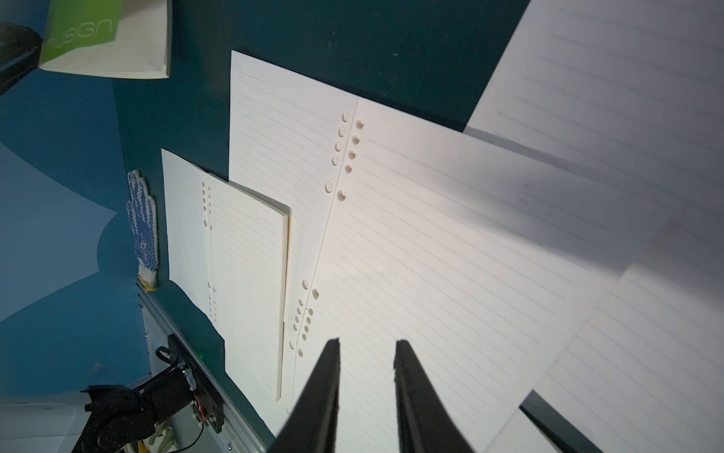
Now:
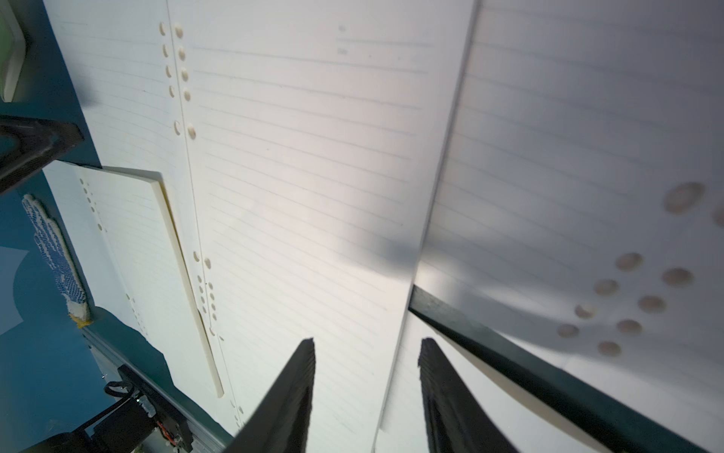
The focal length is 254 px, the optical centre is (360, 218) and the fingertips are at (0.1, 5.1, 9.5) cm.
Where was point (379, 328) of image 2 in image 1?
[486, 412]
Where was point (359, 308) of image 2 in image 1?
[468, 387]
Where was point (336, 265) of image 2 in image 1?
[457, 347]
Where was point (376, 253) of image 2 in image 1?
[504, 354]
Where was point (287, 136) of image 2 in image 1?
[442, 236]
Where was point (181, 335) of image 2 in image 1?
[256, 336]
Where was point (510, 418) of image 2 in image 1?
out of view
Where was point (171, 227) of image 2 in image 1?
[285, 252]
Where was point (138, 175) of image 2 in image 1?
[269, 203]
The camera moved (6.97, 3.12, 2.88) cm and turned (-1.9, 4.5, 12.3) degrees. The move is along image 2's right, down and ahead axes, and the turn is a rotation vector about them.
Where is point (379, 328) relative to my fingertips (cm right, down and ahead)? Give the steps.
In image 1: (486, 412)
Lens distortion: small
With the camera's turn undone = (486, 412) rotated by (1.9, -4.5, -12.3) degrees = (494, 365)
Parallax in x = 494 − 379 = 115 px
Pixels from centre = 494 − 360 = 134 px
Depth = (focal length × move right − pixels from centre × move ahead) / parallax = (254 × 6.97 − 134 × 2.88) / 115 = (1770.38 − 385.92) / 115 = 1384.46 / 115 = 12.0 cm
Right of the camera ≈ 0.9 cm
Down from the camera ≈ 4.9 cm
Offset = (right, down, depth) − fingertips = (0.9, 4.9, 12.0) − (0.1, 5.1, 9.5) = (0.8, -0.2, 2.5) cm
Between the fingers? no
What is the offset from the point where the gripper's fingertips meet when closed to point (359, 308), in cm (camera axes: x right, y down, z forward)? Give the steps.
In image 1: (468, 387)
Lens distortion: small
With the camera's turn undone = (468, 387) rotated by (1.9, -4.5, -12.3) degrees = (474, 347)
Parallax in x = 474 − 359 = 115 px
Pixels from centre = 474 − 360 = 114 px
Depth = (focal length × move right − pixels from centre × move ahead) / parallax = (254 × 6.97 − 114 × 2.88) / 115 = (1770.38 − 328.32) / 115 = 1442.06 / 115 = 12.5 cm
Right of the camera ≈ 0.0 cm
Down from the camera ≈ 4.1 cm
Offset = (right, down, depth) − fingertips = (0.0, 4.1, 12.5) − (0.1, 5.1, 9.5) = (-0.1, -1.0, 3.0) cm
Between the fingers? no
